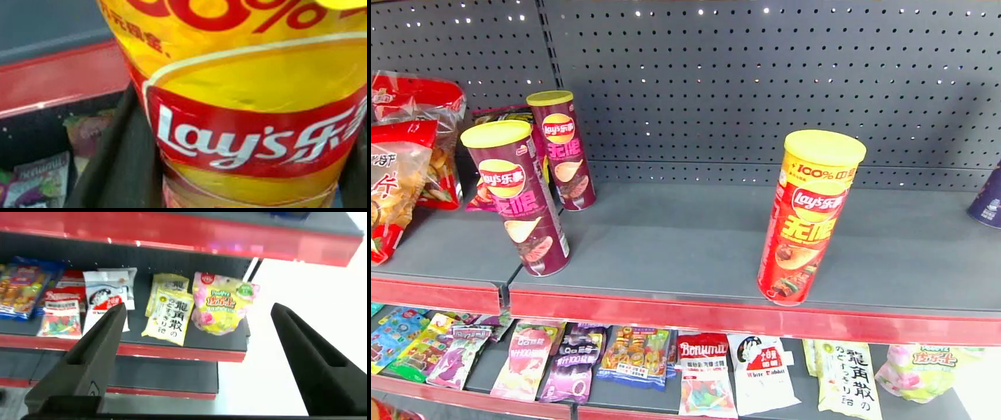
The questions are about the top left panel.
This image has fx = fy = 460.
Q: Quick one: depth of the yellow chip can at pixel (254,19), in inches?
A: 2.2 inches
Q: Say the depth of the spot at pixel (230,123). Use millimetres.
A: 71 millimetres
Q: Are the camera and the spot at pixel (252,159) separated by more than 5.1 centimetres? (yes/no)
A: yes
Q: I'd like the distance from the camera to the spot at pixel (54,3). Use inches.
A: 15.8 inches
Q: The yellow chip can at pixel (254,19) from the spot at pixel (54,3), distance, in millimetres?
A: 375 millimetres
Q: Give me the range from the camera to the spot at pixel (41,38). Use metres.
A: 0.364 metres
